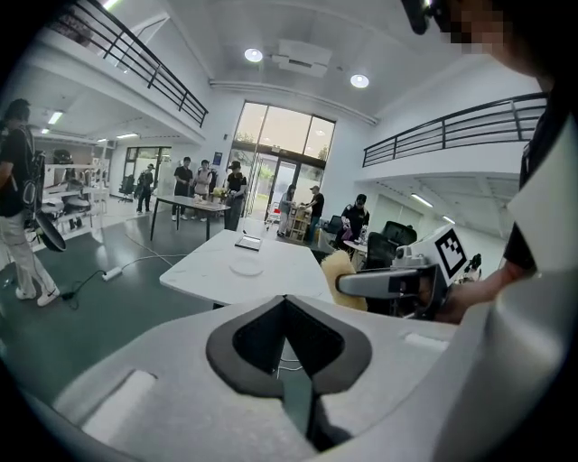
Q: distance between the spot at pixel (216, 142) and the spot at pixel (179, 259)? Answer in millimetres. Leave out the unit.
4402

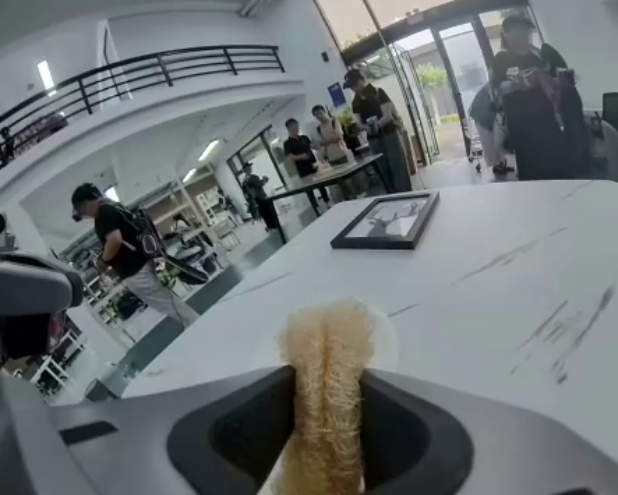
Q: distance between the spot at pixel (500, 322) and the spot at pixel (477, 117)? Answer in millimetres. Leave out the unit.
3071

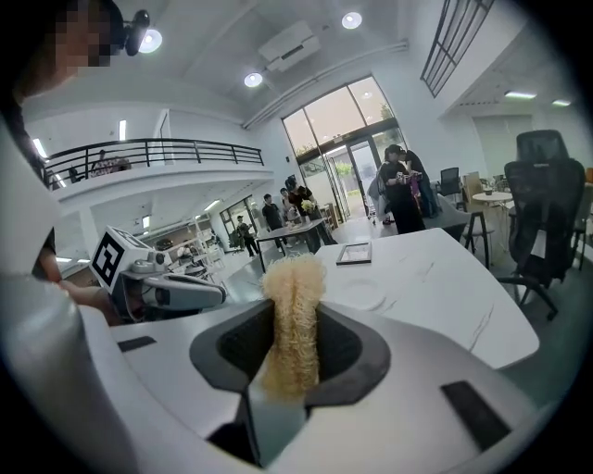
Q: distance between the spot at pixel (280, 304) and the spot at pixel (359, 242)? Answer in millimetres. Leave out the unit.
754

